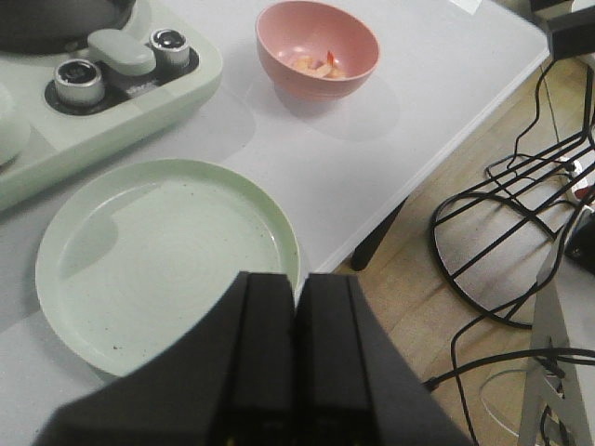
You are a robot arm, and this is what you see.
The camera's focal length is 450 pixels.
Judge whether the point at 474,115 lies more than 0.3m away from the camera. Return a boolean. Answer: True
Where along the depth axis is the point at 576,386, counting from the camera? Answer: Approx. 0.393m.
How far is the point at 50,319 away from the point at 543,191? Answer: Approx. 1.735m.
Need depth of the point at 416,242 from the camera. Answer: Approx. 1.415m.
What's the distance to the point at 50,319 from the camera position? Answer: Approx. 0.294m.
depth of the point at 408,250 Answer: Approx. 1.390m.
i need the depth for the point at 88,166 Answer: Approx. 0.390m.
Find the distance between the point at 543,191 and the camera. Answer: Approx. 1.671m.
